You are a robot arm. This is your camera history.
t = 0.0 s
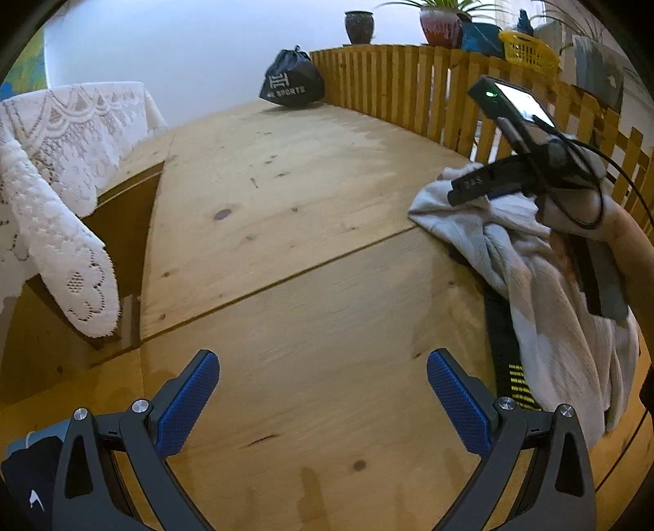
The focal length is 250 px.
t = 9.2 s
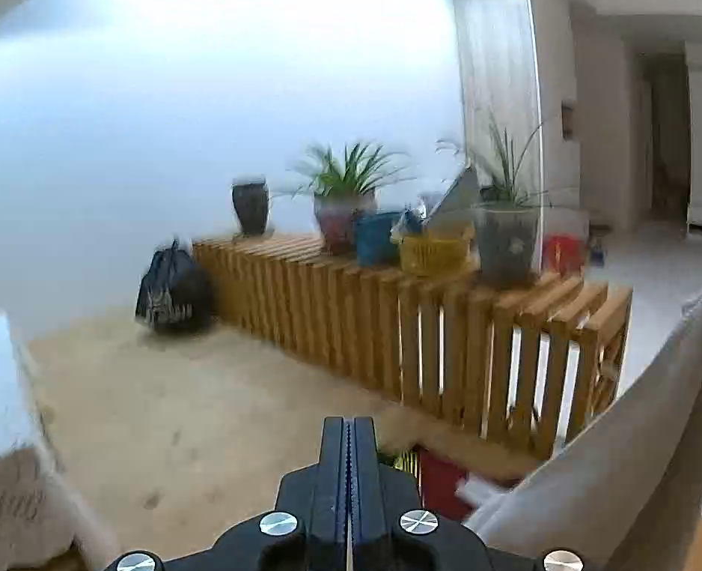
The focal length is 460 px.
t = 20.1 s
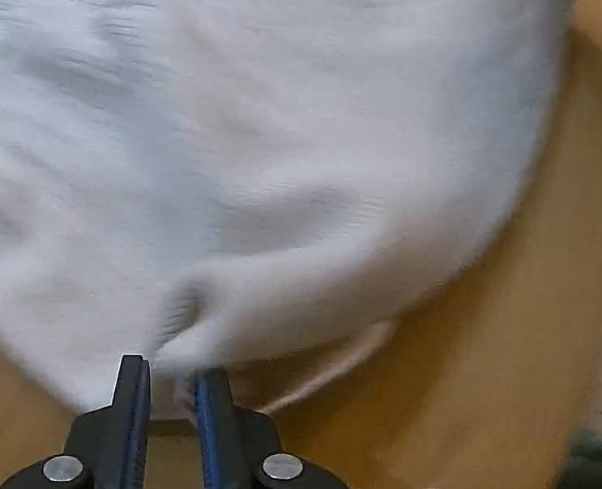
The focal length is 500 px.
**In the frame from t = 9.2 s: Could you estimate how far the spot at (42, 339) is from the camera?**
141.7 cm from the camera.

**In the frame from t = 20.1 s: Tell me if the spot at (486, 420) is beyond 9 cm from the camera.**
Yes

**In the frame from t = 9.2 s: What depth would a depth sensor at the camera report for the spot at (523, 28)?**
Roughly 257.5 cm from the viewpoint.

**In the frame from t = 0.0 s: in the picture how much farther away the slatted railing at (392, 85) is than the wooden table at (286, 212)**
The gap is 21.1 cm.

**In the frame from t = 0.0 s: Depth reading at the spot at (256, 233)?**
Its depth is about 32.5 cm.

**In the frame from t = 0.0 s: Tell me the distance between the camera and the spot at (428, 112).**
Its depth is about 52.2 cm.

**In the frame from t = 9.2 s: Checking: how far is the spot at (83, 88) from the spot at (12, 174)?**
I'd say 41.3 cm.

